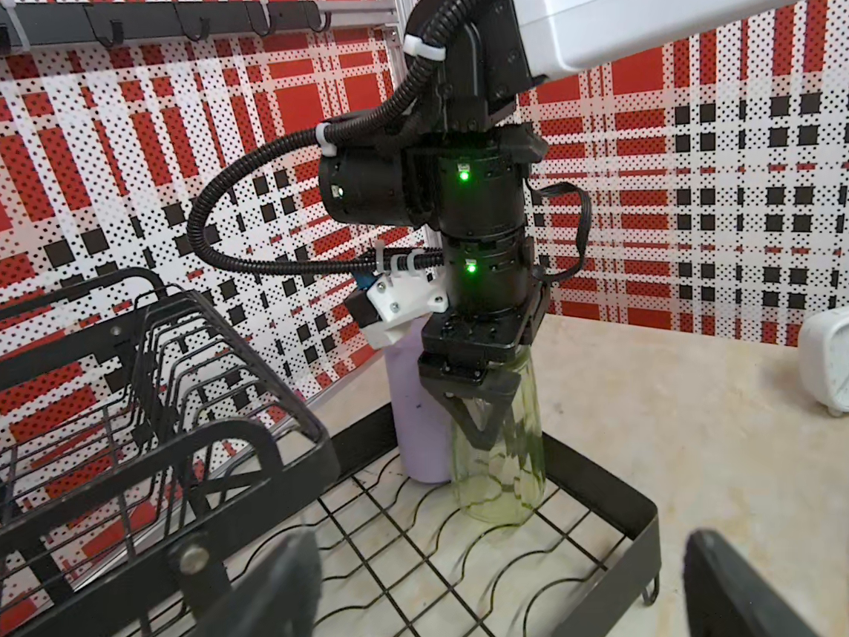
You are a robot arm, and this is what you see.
Input: Pushing it toward the image centre, which direction does the black dish rack located at (x=1, y=556) go: right or left?
Output: Right.
Input: If the gripper and the lilac tumbler located at (x=422, y=420) were listed in the camera's left-to-right order, would the lilac tumbler located at (x=422, y=420) come first?
Output: Yes.
